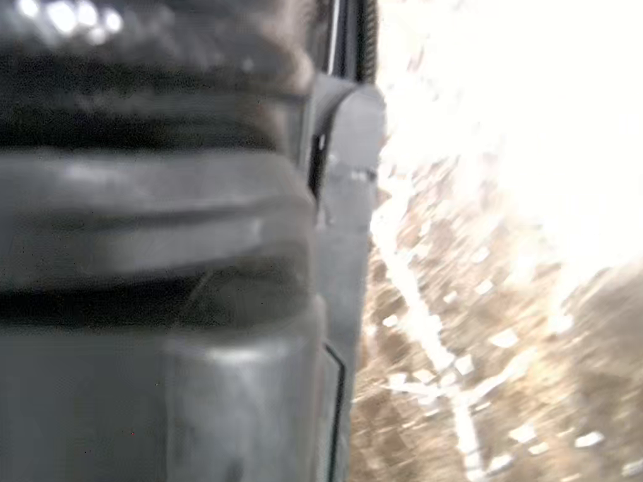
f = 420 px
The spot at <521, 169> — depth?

23.9 centimetres.

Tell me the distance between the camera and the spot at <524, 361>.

25.9 centimetres.

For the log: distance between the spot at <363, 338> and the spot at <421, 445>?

7.4 centimetres.

